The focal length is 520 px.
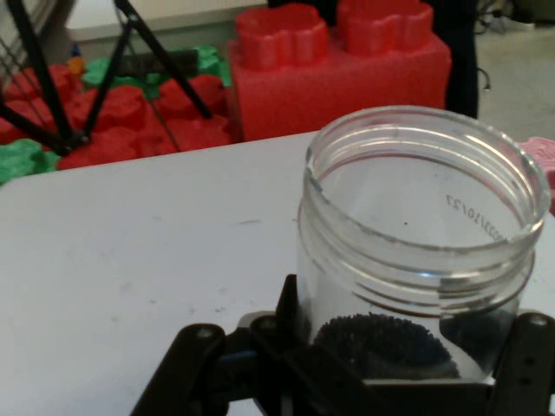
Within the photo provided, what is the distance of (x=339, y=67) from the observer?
2.367 feet

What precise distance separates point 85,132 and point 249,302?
1.577ft

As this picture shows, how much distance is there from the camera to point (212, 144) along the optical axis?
0.82 m

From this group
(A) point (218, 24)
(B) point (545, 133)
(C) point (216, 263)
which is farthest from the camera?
(B) point (545, 133)

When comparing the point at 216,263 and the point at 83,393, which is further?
the point at 216,263

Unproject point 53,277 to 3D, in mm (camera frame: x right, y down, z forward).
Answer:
(-222, 69, 525)

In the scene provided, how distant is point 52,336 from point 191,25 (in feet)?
2.81

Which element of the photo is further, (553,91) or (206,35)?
(553,91)

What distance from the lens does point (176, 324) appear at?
46.4cm

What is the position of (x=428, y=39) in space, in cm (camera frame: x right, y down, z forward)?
(21.1, -23.7, 73.8)

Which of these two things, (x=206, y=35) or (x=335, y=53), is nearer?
(x=335, y=53)

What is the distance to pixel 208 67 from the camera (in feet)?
3.42

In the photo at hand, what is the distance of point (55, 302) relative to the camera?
0.50m

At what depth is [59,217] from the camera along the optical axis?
60.4 cm

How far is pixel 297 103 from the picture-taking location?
738 mm

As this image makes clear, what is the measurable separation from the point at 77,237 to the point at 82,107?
1.467 feet

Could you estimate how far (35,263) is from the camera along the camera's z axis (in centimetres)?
54.4

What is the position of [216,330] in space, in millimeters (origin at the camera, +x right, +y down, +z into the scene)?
(-16, 32, 137)

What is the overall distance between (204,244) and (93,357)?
0.15 metres

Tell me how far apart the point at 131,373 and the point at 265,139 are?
419 mm

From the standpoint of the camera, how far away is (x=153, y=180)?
64.8cm

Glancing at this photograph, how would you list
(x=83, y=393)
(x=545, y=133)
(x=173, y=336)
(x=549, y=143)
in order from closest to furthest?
(x=83, y=393) → (x=173, y=336) → (x=549, y=143) → (x=545, y=133)

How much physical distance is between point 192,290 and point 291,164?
0.23 meters
